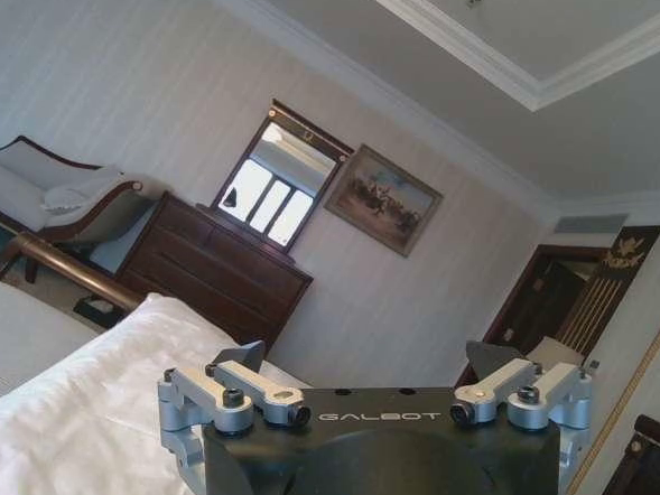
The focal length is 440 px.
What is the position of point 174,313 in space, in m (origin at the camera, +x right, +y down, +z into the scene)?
(-0.509, 0.215, 1.460)

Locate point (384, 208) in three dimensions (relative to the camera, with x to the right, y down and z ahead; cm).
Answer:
(44.5, -31.1, 355.4)

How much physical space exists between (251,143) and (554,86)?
2.090 meters

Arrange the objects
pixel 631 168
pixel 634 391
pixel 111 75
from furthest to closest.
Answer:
pixel 111 75, pixel 631 168, pixel 634 391

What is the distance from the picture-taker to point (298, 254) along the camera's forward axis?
11.485 ft

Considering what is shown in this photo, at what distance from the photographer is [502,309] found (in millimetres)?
3598

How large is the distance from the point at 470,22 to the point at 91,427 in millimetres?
2608

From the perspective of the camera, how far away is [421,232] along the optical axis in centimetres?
360.0

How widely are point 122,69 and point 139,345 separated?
2887 millimetres

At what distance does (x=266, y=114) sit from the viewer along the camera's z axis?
3422 mm

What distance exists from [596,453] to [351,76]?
295.1cm

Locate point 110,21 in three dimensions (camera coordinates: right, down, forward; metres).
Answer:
(-1.607, -1.656, 3.268)

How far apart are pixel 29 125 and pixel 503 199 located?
12.092ft

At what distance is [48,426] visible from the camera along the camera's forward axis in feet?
2.179

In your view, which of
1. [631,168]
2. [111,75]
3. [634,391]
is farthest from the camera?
[111,75]

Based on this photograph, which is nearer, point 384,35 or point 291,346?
point 384,35

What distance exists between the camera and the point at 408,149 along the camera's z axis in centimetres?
355.7

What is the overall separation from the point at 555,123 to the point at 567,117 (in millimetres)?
124

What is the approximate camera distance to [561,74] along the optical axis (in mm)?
2399

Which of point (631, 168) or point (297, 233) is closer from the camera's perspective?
point (631, 168)

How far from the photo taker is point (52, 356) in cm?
117.2

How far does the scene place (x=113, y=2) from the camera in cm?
326.5
